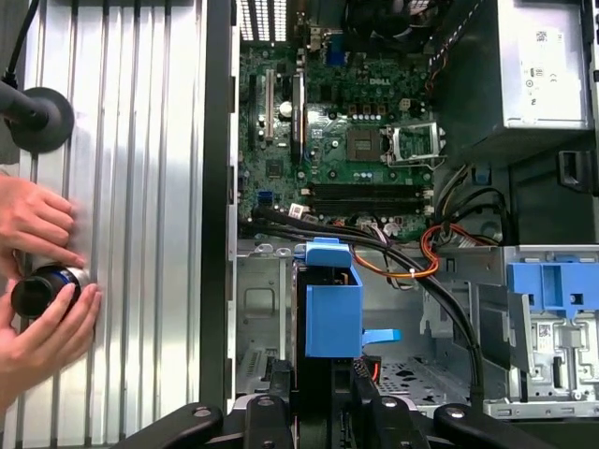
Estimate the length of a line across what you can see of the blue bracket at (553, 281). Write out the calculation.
Real size ≈ 4.0 cm
Endpoints: (553, 263), (553, 311)
Size in the image = 311 − 263 = 48 px
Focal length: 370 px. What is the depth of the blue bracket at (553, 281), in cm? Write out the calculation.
Distance = focal length × real size ÷ size in the image = 370 × 4.0 ÷ 48 = 30.8 cm
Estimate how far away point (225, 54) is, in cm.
30.2
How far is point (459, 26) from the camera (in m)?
0.403
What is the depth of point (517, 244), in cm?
45.5
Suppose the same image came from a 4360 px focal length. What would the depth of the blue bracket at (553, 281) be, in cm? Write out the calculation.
Distance = focal length × real size ÷ size in the image = 4360 × 4.0 ÷ 48 = 363.3 cm
